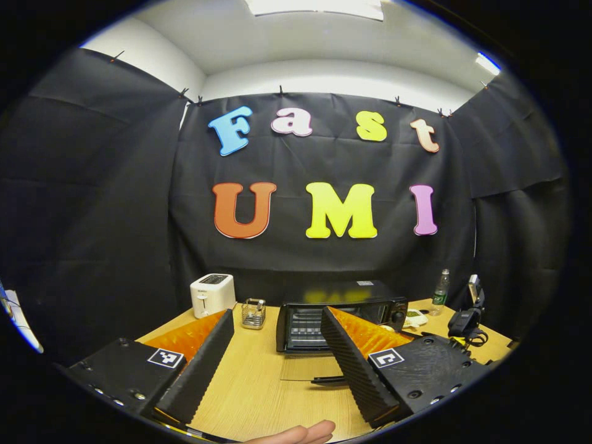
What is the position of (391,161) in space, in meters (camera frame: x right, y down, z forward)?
(0.492, -0.351, 0.882)

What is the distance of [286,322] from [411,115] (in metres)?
1.348

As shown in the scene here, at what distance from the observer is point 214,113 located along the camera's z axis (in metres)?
0.919

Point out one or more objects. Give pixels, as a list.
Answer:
- wooden table (252, 382)
- small wire holder (253, 312)

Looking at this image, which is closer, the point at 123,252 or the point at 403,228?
the point at 123,252

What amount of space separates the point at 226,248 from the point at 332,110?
3.339ft

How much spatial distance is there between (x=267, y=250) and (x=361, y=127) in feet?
2.903

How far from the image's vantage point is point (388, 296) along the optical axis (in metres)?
0.423

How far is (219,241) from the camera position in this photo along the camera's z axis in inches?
32.85

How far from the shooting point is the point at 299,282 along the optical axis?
2.615 ft

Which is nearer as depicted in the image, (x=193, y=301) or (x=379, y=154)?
(x=193, y=301)

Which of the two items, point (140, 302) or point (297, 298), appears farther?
point (140, 302)

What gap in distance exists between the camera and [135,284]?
56.6 cm

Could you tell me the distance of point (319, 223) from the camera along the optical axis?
84.8 cm

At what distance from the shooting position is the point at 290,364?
0.360 metres

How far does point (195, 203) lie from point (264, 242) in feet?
1.294

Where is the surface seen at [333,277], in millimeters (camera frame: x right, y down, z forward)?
(161, 264, 796)

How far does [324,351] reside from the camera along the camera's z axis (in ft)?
1.269
